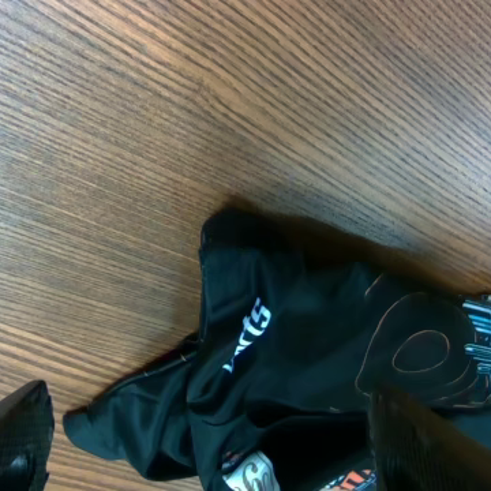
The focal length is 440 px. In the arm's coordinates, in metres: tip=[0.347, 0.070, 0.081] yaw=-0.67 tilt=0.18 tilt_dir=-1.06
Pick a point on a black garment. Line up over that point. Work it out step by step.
Black garment: pixel (237, 413)
Going straight down, the gripper lands at: (173, 214)
Error right in the picture ≈ 0.025 m
Error up in the picture ≈ -0.093 m
Picture right, in the arm's axes = (cos(yaw), sin(yaw)) = (cos(-0.67), sin(-0.67)) = (0.784, -0.621)
Picture up, in the arm's axes = (-sin(yaw), cos(yaw)) = (0.621, 0.784)
Move = error right × picture right + error up × picture up = 0.025 × (0.784, -0.621) + (-0.093) × (0.621, 0.784) = (-0.038, -0.088) m
Target = tip + move = (0.347, 0.070) + (-0.038, -0.088) = (0.309, -0.018) m
Length of the move = √((-0.038)² + (-0.088)²) = 0.096 m
Lined up to begin with (within 0.02 m)? 0.096 ≥ 0.02, so no
